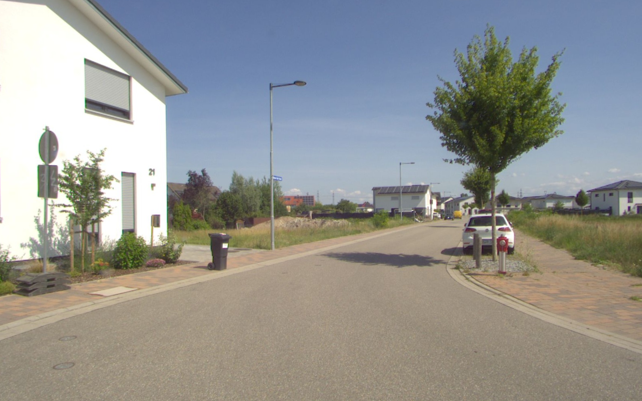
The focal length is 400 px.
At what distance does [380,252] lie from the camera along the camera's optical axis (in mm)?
16071

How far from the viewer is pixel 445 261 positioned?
13514mm

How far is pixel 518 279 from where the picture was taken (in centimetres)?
944

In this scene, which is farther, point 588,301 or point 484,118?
point 484,118

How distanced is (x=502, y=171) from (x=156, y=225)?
10.6m

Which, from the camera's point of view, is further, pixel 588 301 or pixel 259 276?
pixel 259 276

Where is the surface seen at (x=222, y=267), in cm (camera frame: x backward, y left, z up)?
(-1045, 262, -173)

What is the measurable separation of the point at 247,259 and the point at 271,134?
541cm

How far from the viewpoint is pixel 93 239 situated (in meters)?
9.73

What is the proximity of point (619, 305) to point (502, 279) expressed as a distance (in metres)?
2.67

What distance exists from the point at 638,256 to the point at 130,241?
13.7m

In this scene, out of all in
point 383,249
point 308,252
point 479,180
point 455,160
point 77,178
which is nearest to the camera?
point 77,178

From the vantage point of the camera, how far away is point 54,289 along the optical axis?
7264 mm

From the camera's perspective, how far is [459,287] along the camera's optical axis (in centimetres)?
873

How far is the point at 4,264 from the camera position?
8023mm

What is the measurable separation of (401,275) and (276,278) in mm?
3314

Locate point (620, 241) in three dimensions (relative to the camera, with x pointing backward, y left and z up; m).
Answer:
(-13.76, -10.11, -1.36)

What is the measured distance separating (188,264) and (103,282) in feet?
9.87

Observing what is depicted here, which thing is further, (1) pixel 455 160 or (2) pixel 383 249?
(2) pixel 383 249

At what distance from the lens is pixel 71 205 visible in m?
9.55

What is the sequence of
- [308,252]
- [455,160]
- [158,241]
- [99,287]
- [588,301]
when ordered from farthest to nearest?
[308,252] → [158,241] → [455,160] → [99,287] → [588,301]

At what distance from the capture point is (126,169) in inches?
491

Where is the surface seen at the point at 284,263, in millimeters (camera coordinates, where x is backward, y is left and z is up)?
(-12280, 1158, -1885)
